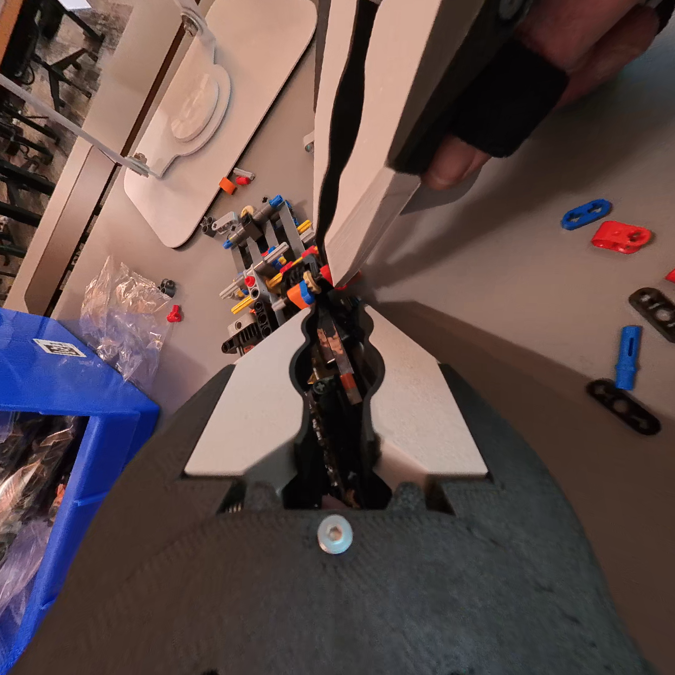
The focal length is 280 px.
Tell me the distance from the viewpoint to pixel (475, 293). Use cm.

~14 cm.

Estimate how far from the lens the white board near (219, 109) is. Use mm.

~245 mm.

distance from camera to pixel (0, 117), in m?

~2.76 m.

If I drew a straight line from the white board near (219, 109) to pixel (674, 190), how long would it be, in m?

~0.30 m.

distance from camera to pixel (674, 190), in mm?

~109 mm.

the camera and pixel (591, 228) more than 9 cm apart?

Yes.

